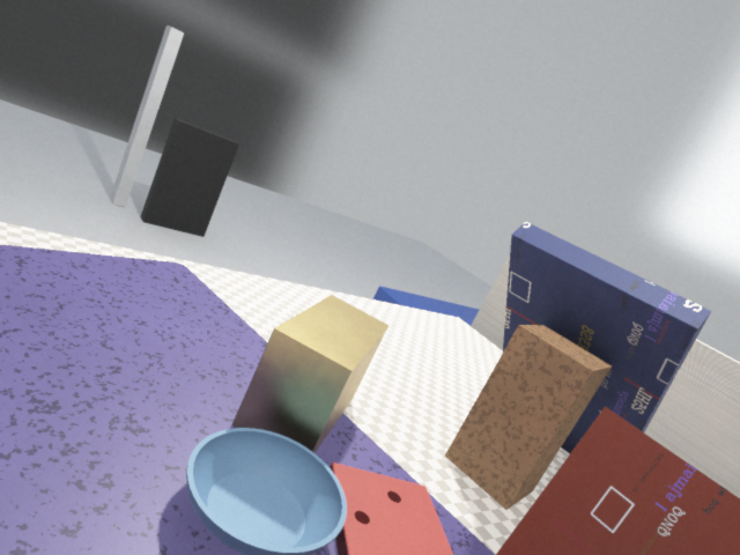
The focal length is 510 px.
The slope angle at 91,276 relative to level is 0 deg.
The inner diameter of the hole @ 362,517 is 9 mm.
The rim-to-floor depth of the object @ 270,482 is 18 mm.
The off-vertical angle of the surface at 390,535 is 90 deg.
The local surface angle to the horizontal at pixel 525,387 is 90 deg.
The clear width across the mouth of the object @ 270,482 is 79 mm.
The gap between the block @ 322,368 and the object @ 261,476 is 12 mm.
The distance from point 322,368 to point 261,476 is 68 mm.
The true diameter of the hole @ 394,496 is 9 mm.
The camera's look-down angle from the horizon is 13 deg.
